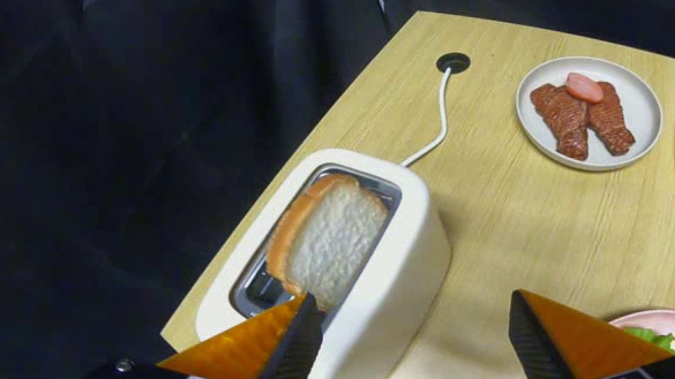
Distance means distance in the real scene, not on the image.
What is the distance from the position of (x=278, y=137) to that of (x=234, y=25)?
1.252 ft

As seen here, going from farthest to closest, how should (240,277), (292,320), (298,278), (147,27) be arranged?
(147,27), (240,277), (298,278), (292,320)

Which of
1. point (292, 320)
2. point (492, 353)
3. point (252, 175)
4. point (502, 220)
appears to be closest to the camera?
point (292, 320)

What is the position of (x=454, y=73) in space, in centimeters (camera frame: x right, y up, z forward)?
(18.5, 21.6, 56.4)

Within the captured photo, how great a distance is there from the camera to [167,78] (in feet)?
2.363

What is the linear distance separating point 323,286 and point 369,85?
0.467m

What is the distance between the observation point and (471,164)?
1.516 ft

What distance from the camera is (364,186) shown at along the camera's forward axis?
29.5cm

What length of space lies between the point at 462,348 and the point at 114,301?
0.748 meters

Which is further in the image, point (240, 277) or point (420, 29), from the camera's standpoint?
point (420, 29)

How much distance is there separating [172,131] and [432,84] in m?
0.558

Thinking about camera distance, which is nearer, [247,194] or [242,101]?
[242,101]

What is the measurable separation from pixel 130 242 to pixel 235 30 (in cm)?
60.0

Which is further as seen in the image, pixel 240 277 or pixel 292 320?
pixel 240 277

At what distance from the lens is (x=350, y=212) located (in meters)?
0.255

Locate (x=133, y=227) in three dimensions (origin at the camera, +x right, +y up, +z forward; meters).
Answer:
(-0.451, -0.106, 0.741)

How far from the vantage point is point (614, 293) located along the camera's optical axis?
0.306 m

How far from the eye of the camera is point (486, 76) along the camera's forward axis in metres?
0.534

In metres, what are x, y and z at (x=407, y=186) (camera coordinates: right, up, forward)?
(0.052, 0.003, 0.277)

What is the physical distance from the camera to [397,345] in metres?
0.320

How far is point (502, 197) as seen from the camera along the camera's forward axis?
0.420 meters

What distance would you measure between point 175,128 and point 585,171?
77.4 centimetres

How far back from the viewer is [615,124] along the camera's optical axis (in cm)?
38.3
